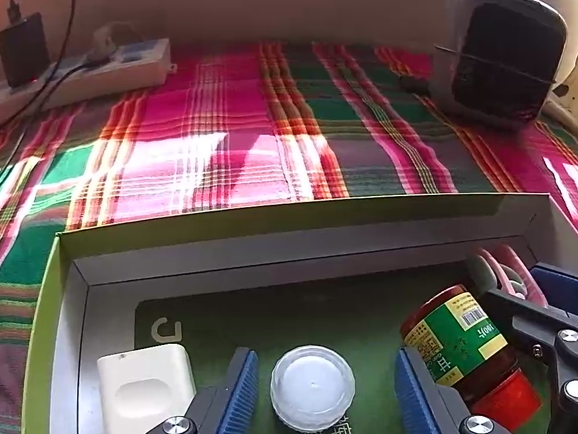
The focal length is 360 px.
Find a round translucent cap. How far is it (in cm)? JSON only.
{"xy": [313, 388], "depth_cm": 10.9}
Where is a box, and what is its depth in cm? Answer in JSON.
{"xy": [301, 224], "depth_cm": 14.3}
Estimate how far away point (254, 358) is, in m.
0.117
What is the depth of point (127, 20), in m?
0.299
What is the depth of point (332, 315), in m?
0.148
